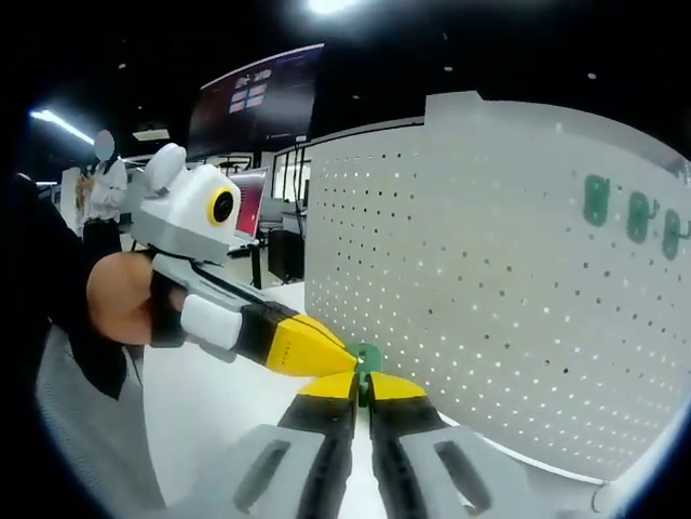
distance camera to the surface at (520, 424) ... 17.0 centimetres
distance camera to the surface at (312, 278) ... 45.8 centimetres
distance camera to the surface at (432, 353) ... 26.5 centimetres
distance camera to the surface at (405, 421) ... 6.2 centimetres
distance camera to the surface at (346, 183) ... 34.5 centimetres
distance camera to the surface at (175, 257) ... 10.7 centimetres
